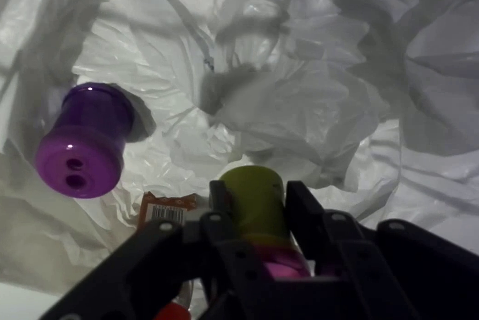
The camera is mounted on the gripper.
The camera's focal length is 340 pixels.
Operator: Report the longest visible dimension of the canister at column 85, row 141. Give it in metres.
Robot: ~0.068 metres
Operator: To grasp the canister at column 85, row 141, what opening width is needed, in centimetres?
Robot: ~3.8 centimetres
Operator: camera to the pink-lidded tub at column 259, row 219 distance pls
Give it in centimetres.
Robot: ~15.0 centimetres
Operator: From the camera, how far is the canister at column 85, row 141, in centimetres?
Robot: ~17.2 centimetres
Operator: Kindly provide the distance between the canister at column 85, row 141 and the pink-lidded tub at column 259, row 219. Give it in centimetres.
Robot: ~9.5 centimetres
